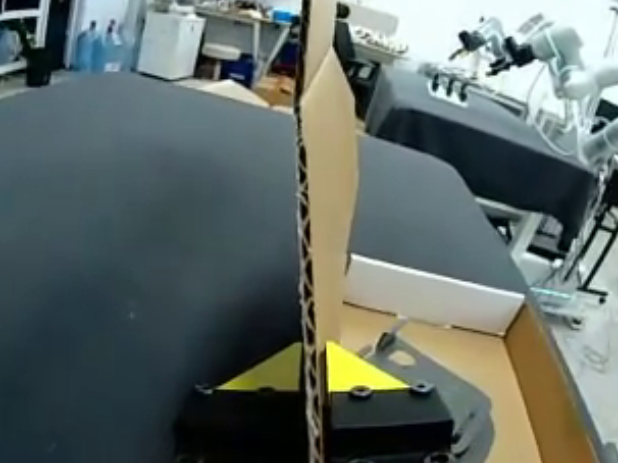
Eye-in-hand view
the depth at the point at 264,382 (centimeters)?
9 centimeters.
What distance separates the point at 239,66 from the point at 180,72 (centimeters)?
59 centimeters.
How much distance separates the camera from the point at 239,66 (centimeters)?
396 centimeters.
I need to know which is nearer the camera, the point at 105,162 or the point at 437,35.
The point at 105,162.
How far from the camera would you say the point at 180,72 is (centimeters)?
374 centimeters.
Please tell me the depth of the point at 592,400 as seen from the camera. Measure in centimeters.
136 centimeters.
